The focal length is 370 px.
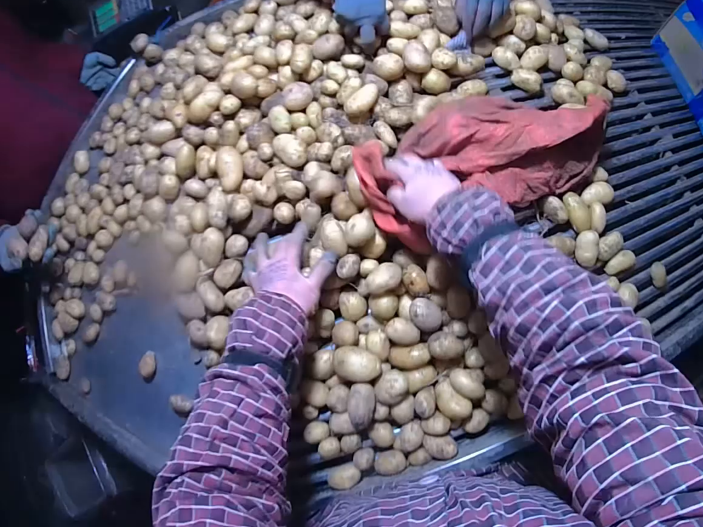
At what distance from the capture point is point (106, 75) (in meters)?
0.786

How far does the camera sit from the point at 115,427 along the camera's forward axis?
1.826ft

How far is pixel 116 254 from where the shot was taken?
628mm

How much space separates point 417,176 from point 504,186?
5.65 inches

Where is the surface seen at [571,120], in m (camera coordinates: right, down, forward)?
(0.308, -0.209, 0.439)

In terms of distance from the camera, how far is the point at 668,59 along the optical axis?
0.548 metres

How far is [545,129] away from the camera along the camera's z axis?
0.451m

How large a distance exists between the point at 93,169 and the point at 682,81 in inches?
53.01

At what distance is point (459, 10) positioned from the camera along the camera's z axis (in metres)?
0.525

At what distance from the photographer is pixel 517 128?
0.460 metres

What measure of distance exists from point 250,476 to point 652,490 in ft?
1.063

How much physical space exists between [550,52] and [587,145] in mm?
225

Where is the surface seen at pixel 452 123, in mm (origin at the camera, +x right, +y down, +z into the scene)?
(137, -198, 484)

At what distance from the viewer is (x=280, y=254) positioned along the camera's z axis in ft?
1.653

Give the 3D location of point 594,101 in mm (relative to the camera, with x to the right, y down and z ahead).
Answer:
(362, -254, 444)

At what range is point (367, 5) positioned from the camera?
19.50 inches
